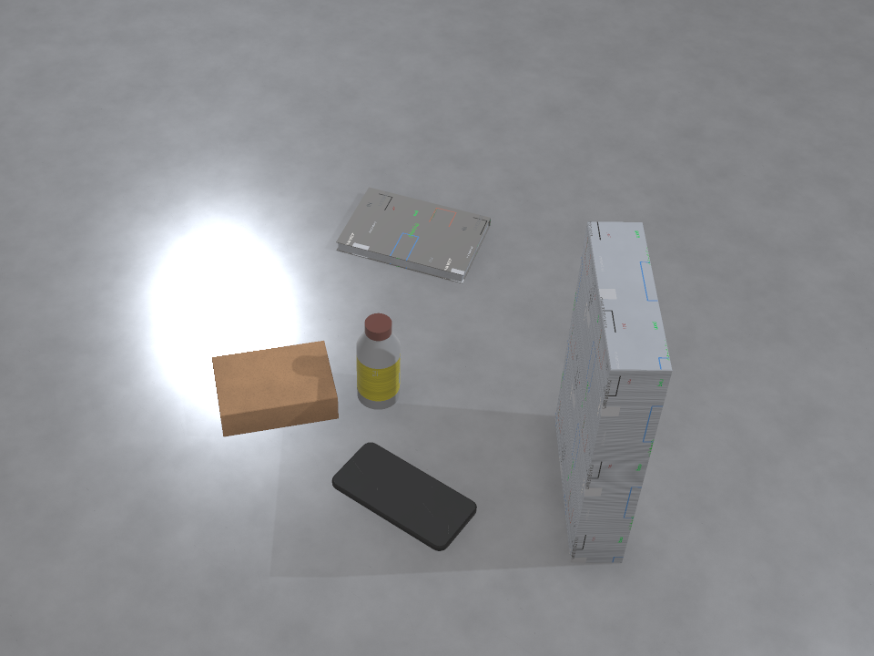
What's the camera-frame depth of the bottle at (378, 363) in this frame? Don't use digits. One hundred thirty-four centimetres
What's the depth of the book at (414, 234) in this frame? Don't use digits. One hundred fifty-eight centimetres
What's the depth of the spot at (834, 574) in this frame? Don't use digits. One hundred twenty-six centimetres
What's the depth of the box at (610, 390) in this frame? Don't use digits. One hundred six centimetres
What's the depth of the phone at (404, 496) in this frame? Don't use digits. One hundred thirty centimetres
